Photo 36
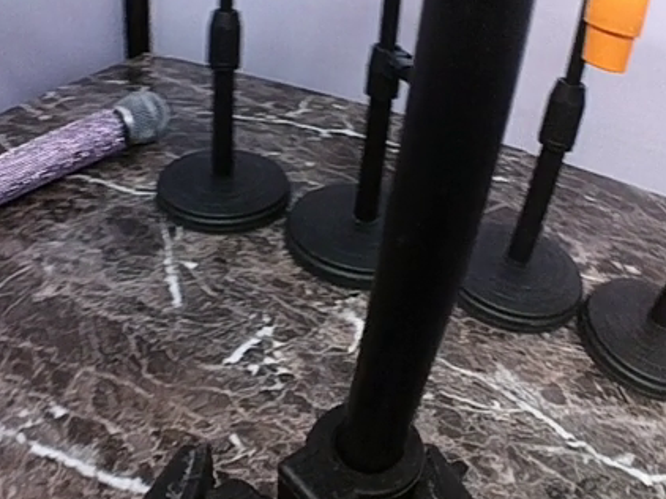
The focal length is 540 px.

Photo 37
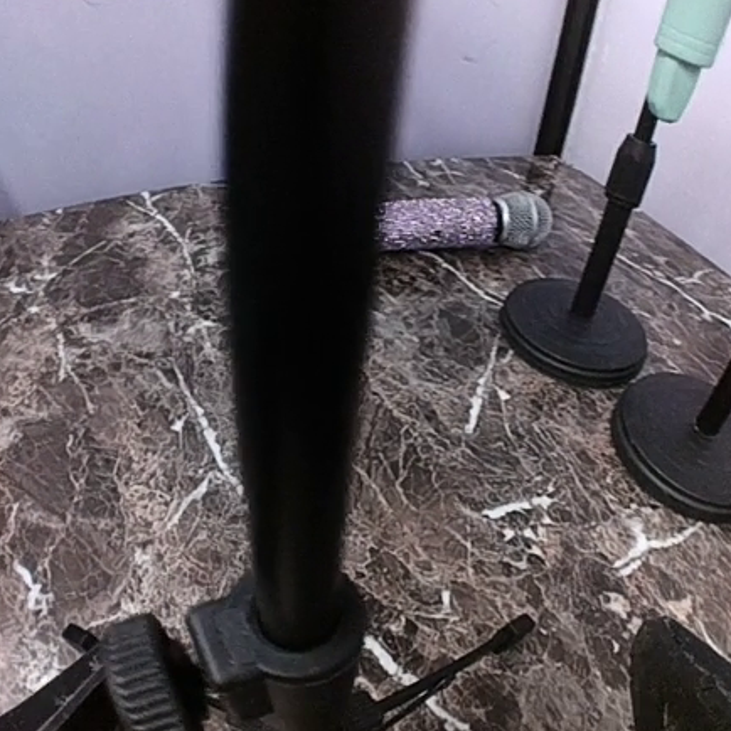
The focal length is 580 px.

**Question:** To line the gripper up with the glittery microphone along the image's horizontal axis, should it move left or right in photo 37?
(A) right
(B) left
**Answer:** (A)

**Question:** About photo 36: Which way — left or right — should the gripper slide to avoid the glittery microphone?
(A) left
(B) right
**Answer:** (B)

